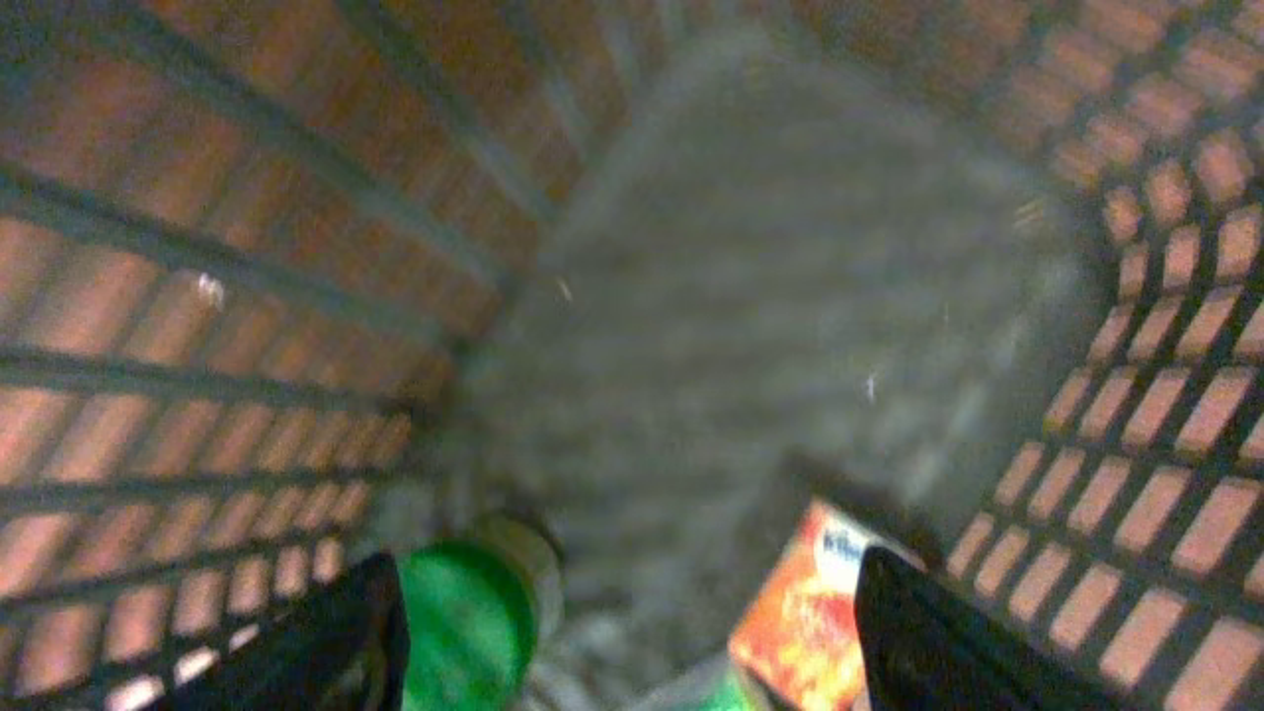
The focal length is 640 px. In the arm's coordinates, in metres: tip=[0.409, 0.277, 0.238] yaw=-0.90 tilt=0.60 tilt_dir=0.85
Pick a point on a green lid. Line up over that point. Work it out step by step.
Green lid: pixel (467, 599)
Spot straight below the gripper: (684, 487)
Gap right in the image ≈ -0.073 m
Gap up in the image ≈ -0.034 m
Image right, in the arm's axes = (cos(yaw), sin(yaw)) = (cos(-0.90), sin(-0.90)) = (0.622, -0.783)
Image up, in the arm's axes = (-sin(yaw), cos(yaw)) = (0.783, 0.622)
Move = gap right × image right + gap up × image up = -0.073 × (0.622, -0.783) + (-0.034) × (0.783, 0.622) = (-0.072, 0.036) m
Goal = tip + move = (0.409, 0.277) + (-0.072, 0.036) = (0.337, 0.313) m
Distance to move = √((-0.072)² + 0.036²) = 0.080 m
Lined up to begin with (within 0.02 m)? 0.080 ≥ 0.02, so no
